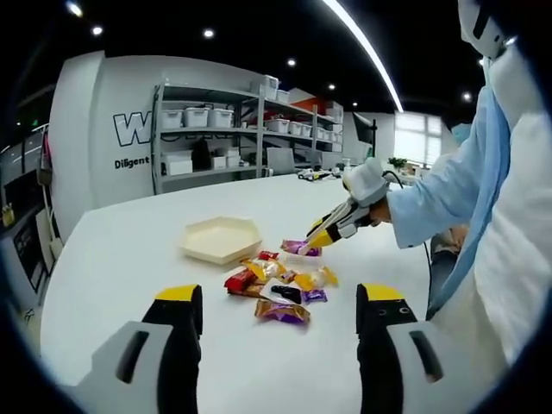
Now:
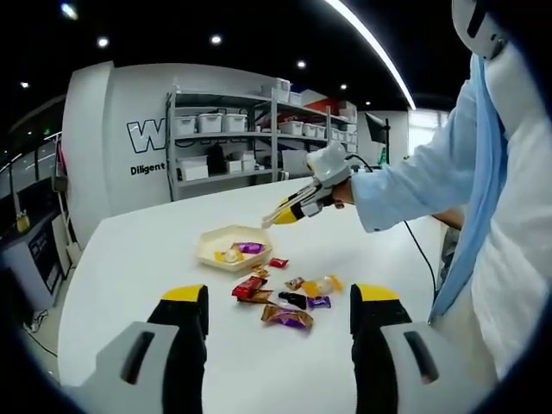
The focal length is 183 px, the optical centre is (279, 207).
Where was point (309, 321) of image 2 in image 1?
[306, 315]
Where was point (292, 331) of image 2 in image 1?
[289, 327]
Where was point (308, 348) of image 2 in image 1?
[305, 343]
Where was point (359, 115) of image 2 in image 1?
[346, 115]
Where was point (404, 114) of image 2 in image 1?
[390, 116]
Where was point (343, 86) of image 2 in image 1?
[331, 86]
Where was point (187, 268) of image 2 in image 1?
[172, 260]
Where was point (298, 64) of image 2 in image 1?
[288, 62]
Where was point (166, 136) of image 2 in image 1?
[152, 130]
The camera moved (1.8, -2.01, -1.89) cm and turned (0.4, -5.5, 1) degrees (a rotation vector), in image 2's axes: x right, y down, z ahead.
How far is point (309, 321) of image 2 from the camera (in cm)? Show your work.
In image 1: (306, 315)
Lens distortion: too large to triangulate
Depth by eye ≈ 24.8 cm
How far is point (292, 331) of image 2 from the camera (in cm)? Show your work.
In image 1: (289, 327)
Lens distortion: too large to triangulate
Depth by eye ≈ 24.2 cm
